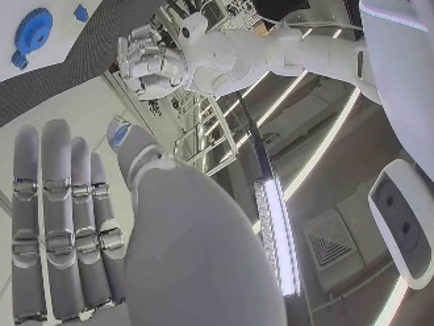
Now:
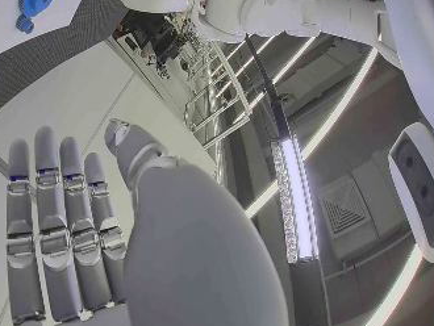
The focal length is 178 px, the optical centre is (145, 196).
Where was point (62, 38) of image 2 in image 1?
[56, 74]
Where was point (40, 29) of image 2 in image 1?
[34, 65]
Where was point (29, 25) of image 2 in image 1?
[24, 62]
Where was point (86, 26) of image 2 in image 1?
[79, 64]
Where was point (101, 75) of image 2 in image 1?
[94, 109]
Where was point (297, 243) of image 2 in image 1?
[279, 281]
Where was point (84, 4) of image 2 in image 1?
[79, 44]
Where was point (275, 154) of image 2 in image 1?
[258, 194]
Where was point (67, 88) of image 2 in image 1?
[60, 118]
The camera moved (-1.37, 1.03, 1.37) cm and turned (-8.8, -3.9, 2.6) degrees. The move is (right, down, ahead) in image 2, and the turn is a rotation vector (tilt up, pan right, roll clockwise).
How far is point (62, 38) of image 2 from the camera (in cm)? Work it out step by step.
Match in image 1: (56, 74)
Lens distortion: too large to triangulate
Estimated depth: about 34.0 cm
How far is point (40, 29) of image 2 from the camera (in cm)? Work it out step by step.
Match in image 1: (34, 65)
Lens distortion: too large to triangulate
Estimated depth: about 23.5 cm
